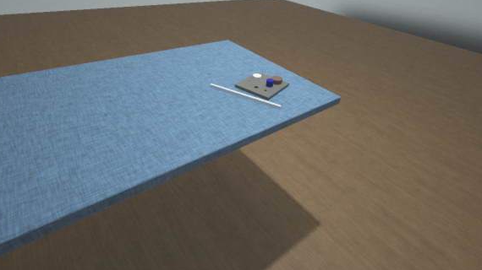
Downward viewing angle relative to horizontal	38 deg
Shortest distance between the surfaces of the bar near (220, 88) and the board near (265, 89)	2.0 centimeters
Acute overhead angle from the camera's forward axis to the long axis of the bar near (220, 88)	65 deg
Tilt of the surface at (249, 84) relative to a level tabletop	1 deg
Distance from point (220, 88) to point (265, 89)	15.8 centimeters
